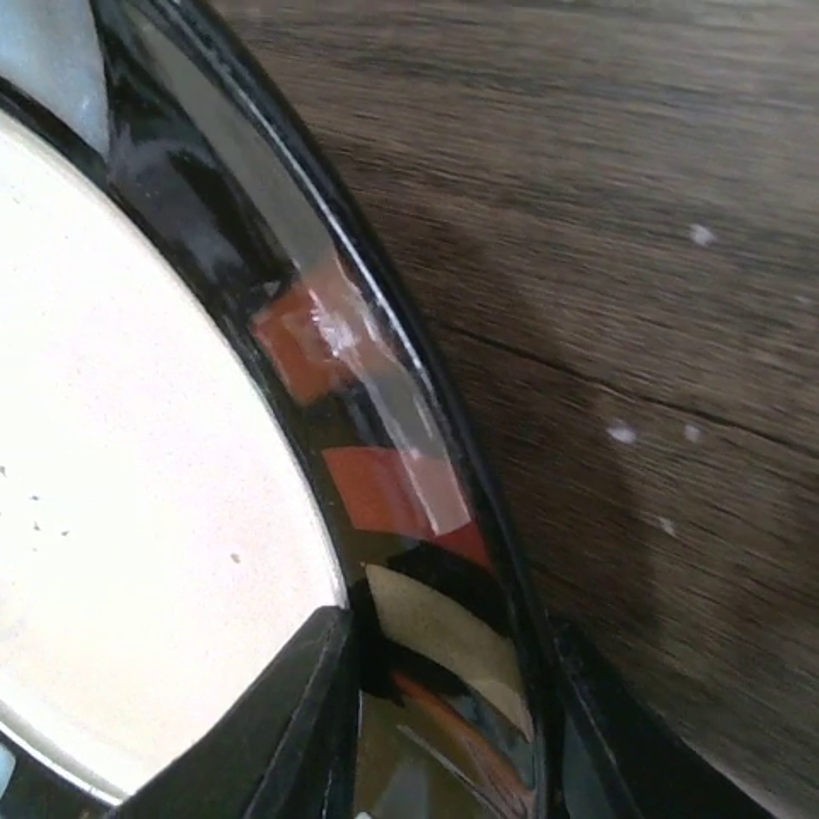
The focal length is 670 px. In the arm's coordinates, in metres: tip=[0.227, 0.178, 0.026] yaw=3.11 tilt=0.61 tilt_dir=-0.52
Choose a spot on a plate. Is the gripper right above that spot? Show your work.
Plate: pixel (63, 427)
Where the gripper would land: (444, 649)
Error right in the image ≈ -0.076 m
Error up in the image ≈ 0.026 m
Image right, in the arm's axes = (cos(yaw), sin(yaw)) = (cos(3.11), sin(3.11)) = (-1.000, 0.032)
Image up, in the arm's axes = (-sin(yaw), cos(yaw)) = (-0.032, -1.000)
Move = error right · image right + error up · image up = -0.076 · (-1.000, 0.032) + 0.026 · (-0.032, -1.000) = (0.075, -0.028) m
Target = tip + move = (0.227, 0.178) + (0.075, -0.028) = (0.302, 0.150) m
Distance to move = √(0.075² + (-0.028)²) = 0.080 m
Lined up (within 0.02 m)? 0.080 ≥ 0.02, so no
